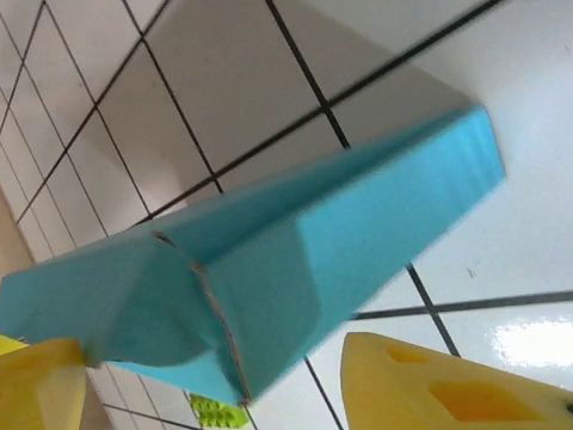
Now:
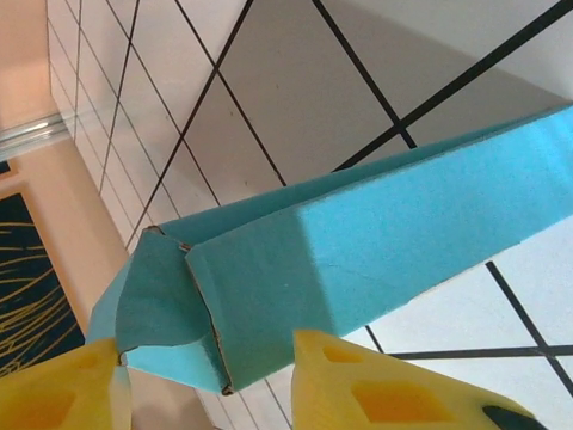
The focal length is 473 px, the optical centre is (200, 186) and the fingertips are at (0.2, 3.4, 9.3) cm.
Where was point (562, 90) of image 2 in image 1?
[467, 89]
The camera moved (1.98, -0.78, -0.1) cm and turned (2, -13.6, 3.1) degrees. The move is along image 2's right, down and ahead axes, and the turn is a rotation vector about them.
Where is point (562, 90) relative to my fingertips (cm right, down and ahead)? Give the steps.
In image 1: (467, 89)
Lens distortion: small
Without the rotation = (467, 89) rotated by (-2, 13.6, -3.1) degrees = (632, 69)
Disparity in x = 632 - 562 = 70 px
Pixels from centre = 632 - 200 = 432 px
Depth = (focal length · move right - pixels from centre · move ahead) / disparity = (473 · 1.98 - 432 · (-0.1)) / 70 = (936.54 - (-43.2)) / 70 = 979.74 / 70 = 14.0 cm
Right of the camera ≈ 10.9 cm
Down from the camera ≈ -2.9 cm
From the fingertips = (right, down, depth) - fingertips = (10.9, -2.9, 14.0) - (0.2, 3.4, 9.3) = (10.7, -6.3, 4.7) cm
If I closed now, would that point be between the fingertips? no
